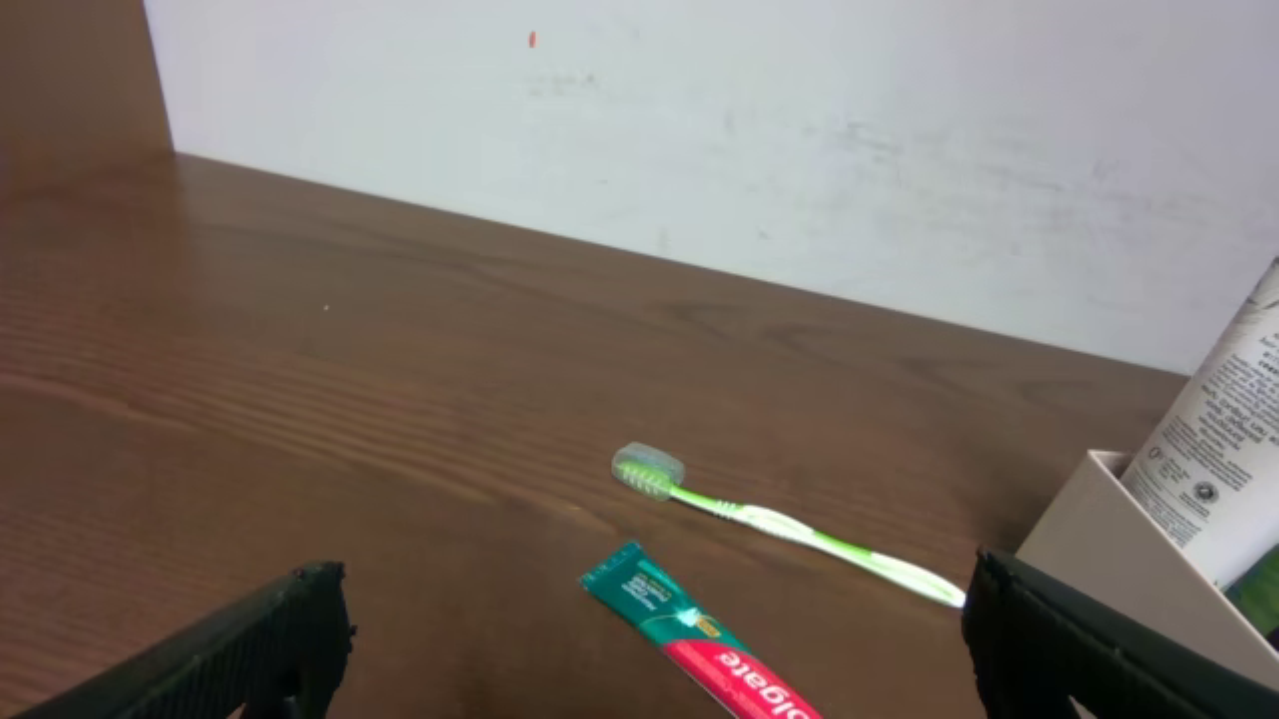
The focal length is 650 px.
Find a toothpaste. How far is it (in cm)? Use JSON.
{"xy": [628, 582], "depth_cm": 29.1}
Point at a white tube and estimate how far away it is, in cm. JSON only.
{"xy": [1202, 478], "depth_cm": 24.3}
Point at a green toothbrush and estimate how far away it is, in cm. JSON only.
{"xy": [646, 468], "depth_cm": 35.5}
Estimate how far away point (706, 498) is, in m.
0.352
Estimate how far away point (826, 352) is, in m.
0.524
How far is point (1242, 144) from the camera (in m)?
0.506
